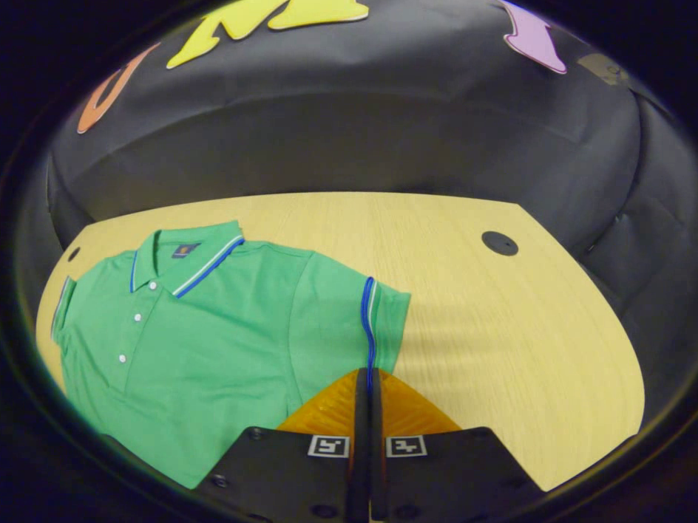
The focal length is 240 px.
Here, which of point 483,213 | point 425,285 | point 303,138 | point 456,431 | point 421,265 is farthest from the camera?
point 483,213

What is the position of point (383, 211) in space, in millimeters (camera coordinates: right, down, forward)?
(48, -81, 330)

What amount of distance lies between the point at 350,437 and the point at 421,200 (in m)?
0.373

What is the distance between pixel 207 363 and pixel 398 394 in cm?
14.2

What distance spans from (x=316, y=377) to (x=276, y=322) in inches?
2.36

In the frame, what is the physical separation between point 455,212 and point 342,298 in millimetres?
249

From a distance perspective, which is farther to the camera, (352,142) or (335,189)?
(335,189)

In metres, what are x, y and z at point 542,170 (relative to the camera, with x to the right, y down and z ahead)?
(0.372, -0.212, 0.315)

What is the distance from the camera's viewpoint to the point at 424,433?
68mm

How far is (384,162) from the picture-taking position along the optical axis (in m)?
0.344

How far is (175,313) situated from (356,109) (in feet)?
1.172

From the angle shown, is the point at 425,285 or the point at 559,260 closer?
the point at 425,285

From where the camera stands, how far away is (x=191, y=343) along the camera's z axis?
0.149 metres

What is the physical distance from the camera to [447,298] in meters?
0.200

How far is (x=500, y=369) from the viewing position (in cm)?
14.0

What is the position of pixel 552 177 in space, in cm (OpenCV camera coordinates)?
(40.8, -20.4, 31.8)

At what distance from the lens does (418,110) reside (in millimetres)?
272

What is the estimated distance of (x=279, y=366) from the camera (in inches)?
6.06

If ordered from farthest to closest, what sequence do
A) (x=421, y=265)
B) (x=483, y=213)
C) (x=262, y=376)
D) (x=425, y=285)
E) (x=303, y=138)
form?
(x=483, y=213) > (x=303, y=138) > (x=421, y=265) > (x=425, y=285) > (x=262, y=376)

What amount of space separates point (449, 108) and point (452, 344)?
0.361m

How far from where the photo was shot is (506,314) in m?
0.180

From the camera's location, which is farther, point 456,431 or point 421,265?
point 421,265

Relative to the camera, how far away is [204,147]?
0.292 meters
